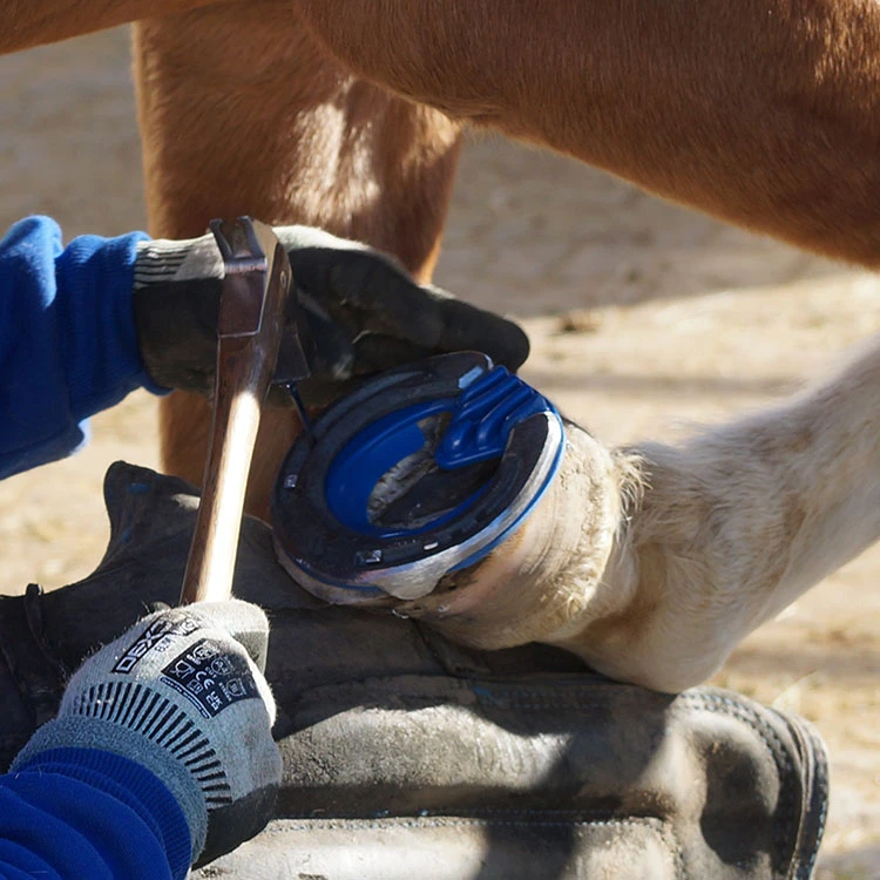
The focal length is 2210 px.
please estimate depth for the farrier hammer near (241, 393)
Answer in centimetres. Roughly 97.4 cm from the viewpoint.
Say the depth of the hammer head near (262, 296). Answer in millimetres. Somewhere near 1003 mm.
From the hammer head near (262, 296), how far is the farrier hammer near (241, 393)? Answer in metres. ~0.054 m
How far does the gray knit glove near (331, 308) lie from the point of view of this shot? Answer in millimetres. Close to 1067 mm.
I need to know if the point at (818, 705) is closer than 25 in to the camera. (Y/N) N.
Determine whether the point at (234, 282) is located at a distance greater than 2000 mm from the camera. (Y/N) N.
